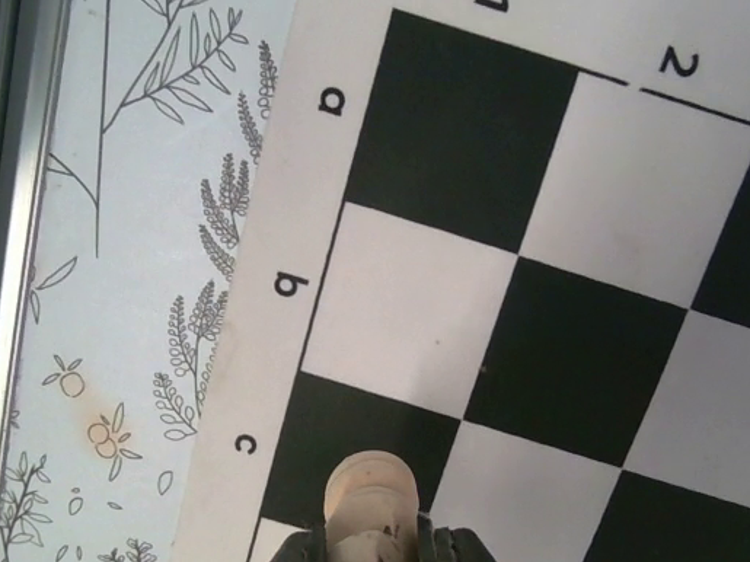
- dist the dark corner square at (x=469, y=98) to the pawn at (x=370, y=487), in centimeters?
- Approximately 7.6 centimeters.
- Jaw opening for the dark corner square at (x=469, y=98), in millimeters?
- Approximately 37 millimeters.
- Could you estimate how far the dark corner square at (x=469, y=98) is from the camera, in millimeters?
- Approximately 121 millimeters.
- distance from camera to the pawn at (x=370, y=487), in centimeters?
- Approximately 10.1 centimeters.
